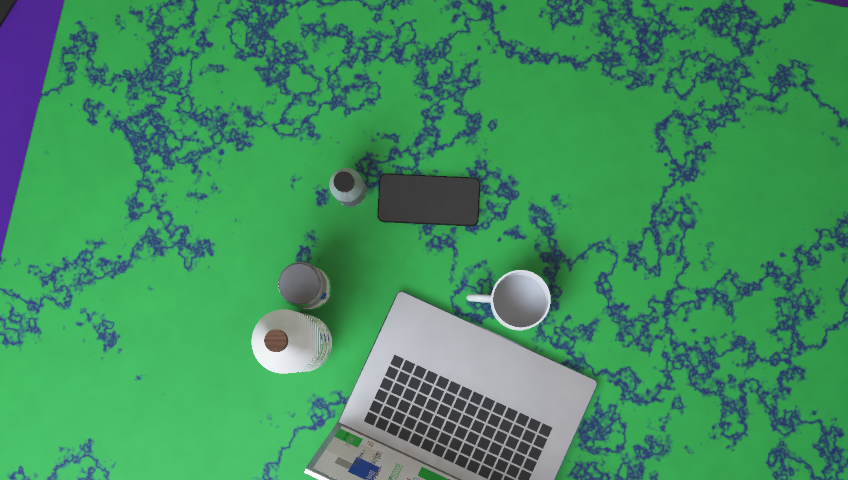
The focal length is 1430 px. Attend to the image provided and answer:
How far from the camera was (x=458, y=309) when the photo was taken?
86.48 inches

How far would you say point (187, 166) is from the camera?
2.230 m

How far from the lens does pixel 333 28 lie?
2.240m

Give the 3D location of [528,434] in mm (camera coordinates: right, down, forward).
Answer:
(158, 293, 2164)

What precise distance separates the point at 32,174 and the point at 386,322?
0.601 m

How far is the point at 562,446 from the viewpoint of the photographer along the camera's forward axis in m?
2.162

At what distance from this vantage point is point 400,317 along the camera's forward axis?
2187 millimetres

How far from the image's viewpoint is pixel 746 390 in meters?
2.171

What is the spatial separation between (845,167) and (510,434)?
0.655 metres

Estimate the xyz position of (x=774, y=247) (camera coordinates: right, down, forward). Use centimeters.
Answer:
(53.4, 1.1, 218.7)

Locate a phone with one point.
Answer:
(428, 199)

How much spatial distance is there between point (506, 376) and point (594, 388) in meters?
0.134

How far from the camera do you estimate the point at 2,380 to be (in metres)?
2.213

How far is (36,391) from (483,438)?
0.691 meters

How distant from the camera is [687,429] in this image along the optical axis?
2.169 m

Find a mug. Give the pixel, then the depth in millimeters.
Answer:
[518,300], 2190 millimeters
